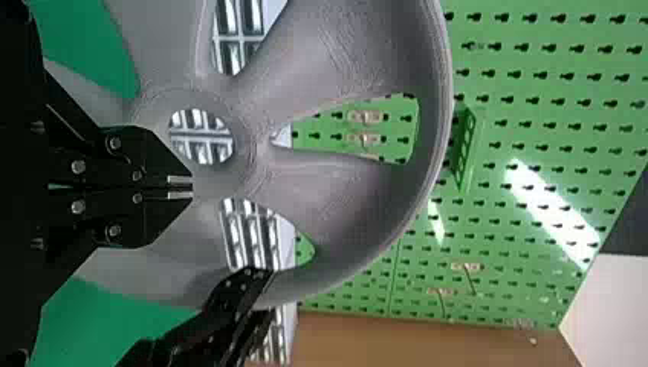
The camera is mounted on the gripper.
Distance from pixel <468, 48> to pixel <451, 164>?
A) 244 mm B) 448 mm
A
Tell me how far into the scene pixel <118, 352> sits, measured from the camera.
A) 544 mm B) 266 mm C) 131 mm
A
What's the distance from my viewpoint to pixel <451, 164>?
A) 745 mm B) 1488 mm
A
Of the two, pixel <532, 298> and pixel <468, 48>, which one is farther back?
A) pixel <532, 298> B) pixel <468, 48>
A
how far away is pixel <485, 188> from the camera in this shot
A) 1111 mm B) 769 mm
B
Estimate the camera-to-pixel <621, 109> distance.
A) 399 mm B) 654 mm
B
